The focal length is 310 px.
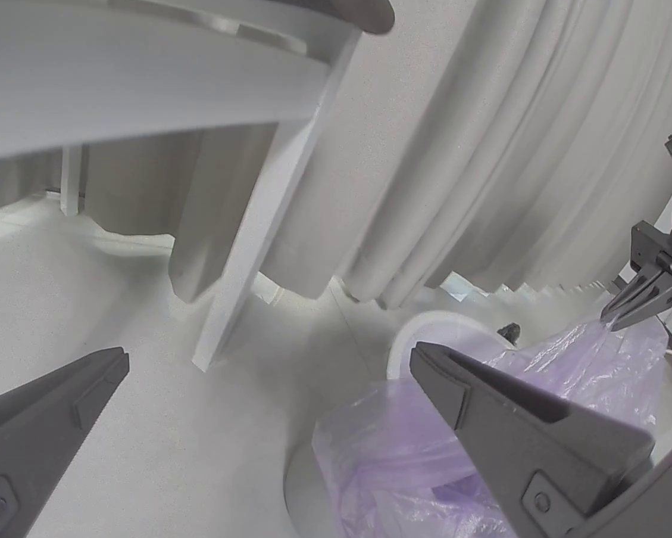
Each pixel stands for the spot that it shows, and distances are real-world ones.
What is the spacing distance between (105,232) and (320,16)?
0.51 m

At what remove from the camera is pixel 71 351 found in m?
0.30

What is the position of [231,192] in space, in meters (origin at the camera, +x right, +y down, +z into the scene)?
(-0.119, -0.087, 0.335)

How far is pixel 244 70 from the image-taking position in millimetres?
101

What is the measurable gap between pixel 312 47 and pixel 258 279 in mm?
458

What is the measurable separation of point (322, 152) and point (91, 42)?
0.41 metres

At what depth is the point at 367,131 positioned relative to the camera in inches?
15.75

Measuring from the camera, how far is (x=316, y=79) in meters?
0.17

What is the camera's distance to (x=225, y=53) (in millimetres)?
84

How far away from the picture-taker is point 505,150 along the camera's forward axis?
1.560 ft

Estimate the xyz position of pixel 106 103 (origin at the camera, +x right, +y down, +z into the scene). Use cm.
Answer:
(-5.9, -4.1, 5.8)

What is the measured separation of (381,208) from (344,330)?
235 millimetres

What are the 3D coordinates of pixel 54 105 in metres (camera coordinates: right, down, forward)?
(-0.063, -0.035, 0.044)

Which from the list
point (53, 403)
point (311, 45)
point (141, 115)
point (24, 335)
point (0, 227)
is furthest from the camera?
point (0, 227)

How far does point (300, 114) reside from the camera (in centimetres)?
17.6

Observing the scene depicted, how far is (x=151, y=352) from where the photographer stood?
371 millimetres

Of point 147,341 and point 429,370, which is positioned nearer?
point 429,370

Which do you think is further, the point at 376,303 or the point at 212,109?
the point at 376,303

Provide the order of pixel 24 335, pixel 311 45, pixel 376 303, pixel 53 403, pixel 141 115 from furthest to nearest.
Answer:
pixel 376 303, pixel 24 335, pixel 311 45, pixel 141 115, pixel 53 403

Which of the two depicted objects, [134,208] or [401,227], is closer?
[134,208]

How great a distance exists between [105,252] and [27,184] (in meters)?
0.19

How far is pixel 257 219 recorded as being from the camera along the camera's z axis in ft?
0.83

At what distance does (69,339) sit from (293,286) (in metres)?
0.36
